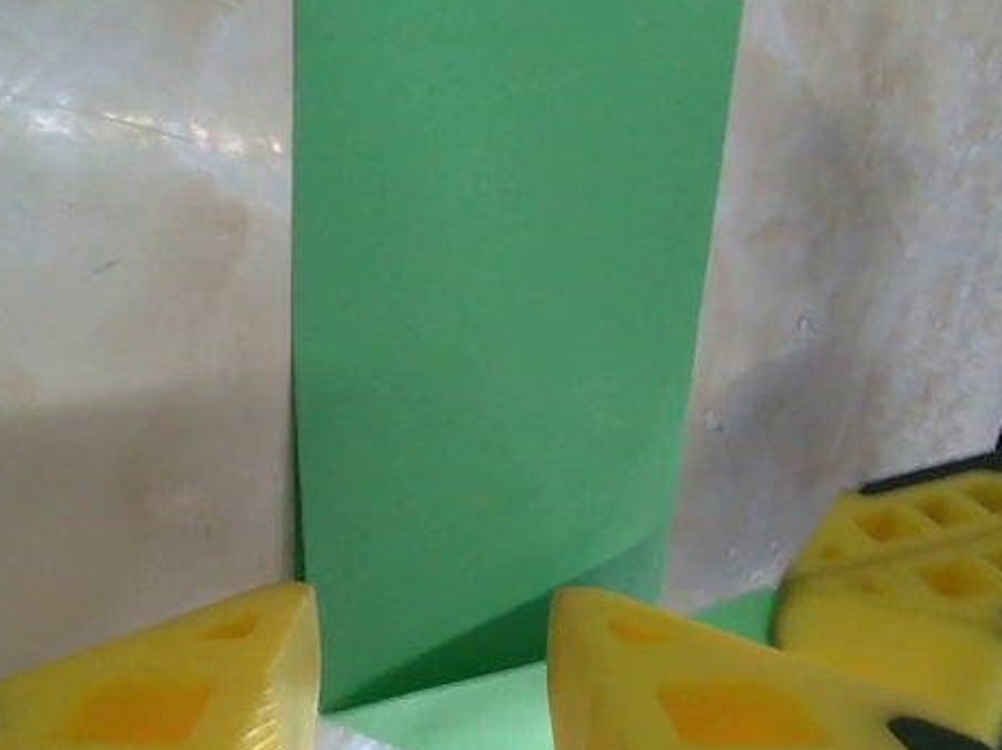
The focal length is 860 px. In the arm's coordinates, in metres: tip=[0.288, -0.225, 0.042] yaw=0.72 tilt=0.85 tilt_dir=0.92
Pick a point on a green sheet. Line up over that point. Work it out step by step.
Green sheet: at (482, 727)
Where the gripper would land: (275, 532)
Error right in the picture ≈ 0.042 m
Error up in the picture ≈ -0.058 m
Picture right, in the arm's axes = (cos(yaw), sin(yaw)) = (cos(0.72), sin(0.72)) = (0.752, 0.659)
Picture up, in the arm's axes = (-sin(yaw), cos(yaw)) = (-0.659, 0.752)
Move = error right × picture right + error up × picture up = 0.042 × (0.752, 0.659) + (-0.058) × (-0.659, 0.752) = (0.070, -0.016) m
New position = tip + move = (0.288, -0.225) + (0.070, -0.016) = (0.358, -0.241) m
Distance to move = √(0.070² + (-0.016)²) = 0.072 m
Lined up before moving (within 0.02 m)? 0.072 ≥ 0.02, so no
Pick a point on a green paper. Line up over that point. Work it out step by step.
Green paper: at (513, 114)
Where the gripper would land: (275, 532)
Error right in the picture ≈ 0.044 m
Error up in the picture ≈ 0.050 m
Picture right, in the arm's axes = (cos(yaw), sin(yaw)) = (cos(0.72), sin(0.72)) = (0.752, 0.659)
Picture up, in the arm's axes = (-sin(yaw), cos(yaw)) = (-0.659, 0.752)
Move = error right × picture right + error up × picture up = 0.044 × (0.752, 0.659) + 0.050 × (-0.659, 0.752) = (0.000, 0.067) m
New position = tip + move = (0.288, -0.225) + (0.000, 0.067) = (0.288, -0.158) m
Distance to move = √(0.000² + 0.067²) = 0.067 m
Lined up before moving (within 0.02 m)? 0.067 ≥ 0.02, so no
